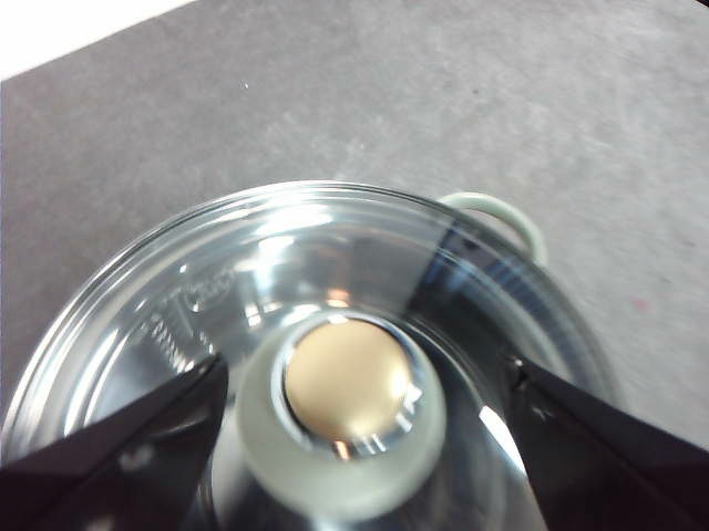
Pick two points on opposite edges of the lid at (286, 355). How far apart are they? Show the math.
Actual size: about 24.0 cm
Edge pixels: (33, 355), (600, 355)
Size in the image = 600 - 33 = 567 px
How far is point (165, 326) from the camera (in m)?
0.233
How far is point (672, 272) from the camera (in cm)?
42.7
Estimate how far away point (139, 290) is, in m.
0.221
